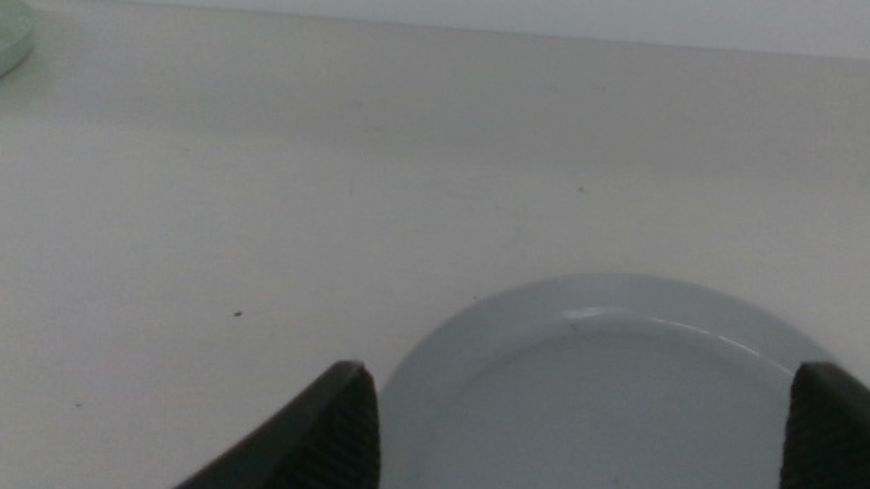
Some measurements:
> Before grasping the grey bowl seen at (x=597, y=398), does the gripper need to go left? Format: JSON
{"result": false}
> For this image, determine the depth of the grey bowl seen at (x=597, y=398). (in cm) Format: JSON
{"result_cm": 30.8}
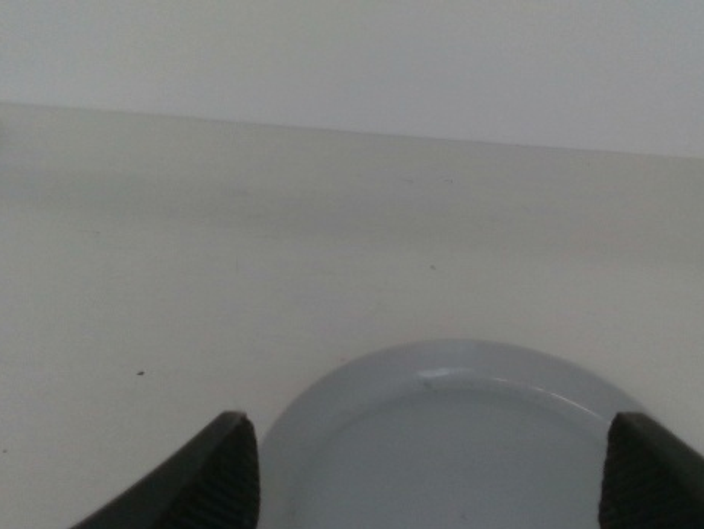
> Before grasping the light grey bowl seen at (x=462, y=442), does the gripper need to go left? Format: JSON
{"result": false}
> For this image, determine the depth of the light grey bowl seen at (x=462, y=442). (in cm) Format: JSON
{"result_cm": 30.9}
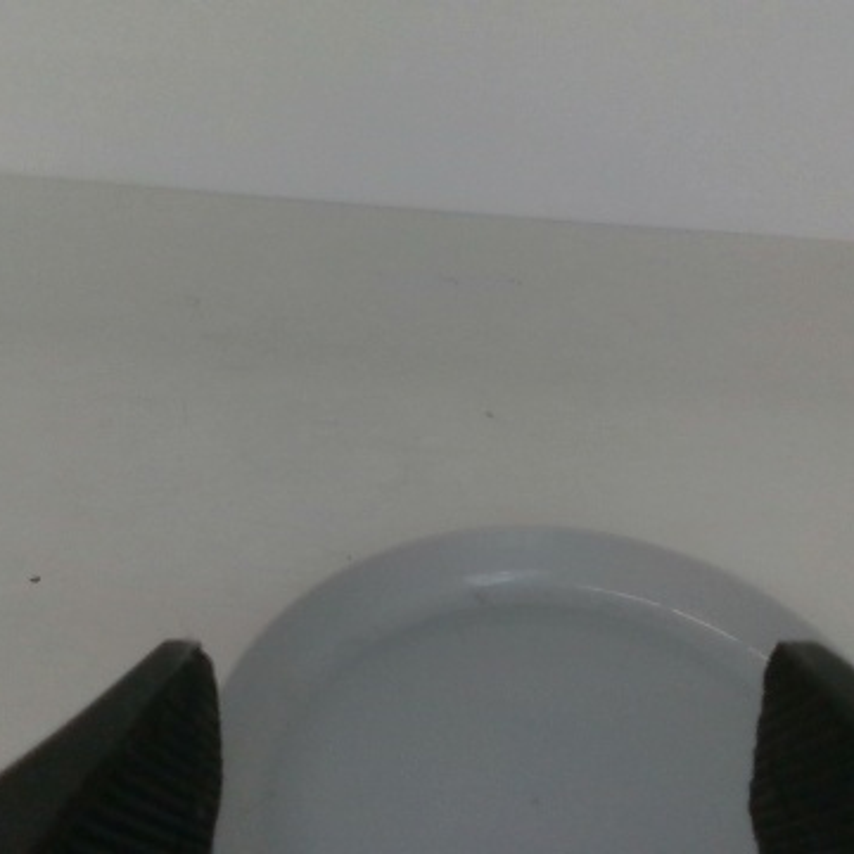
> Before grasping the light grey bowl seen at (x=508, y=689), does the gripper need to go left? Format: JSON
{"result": false}
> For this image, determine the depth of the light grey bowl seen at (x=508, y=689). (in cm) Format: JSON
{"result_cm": 30.9}
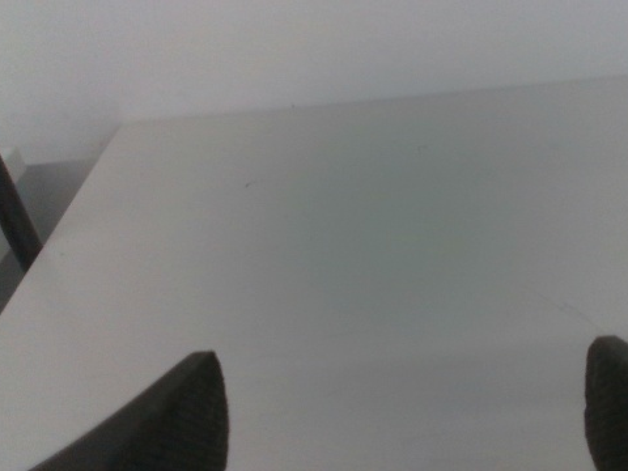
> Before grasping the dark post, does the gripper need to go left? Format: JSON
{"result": true}
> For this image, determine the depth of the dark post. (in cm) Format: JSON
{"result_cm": 40.7}
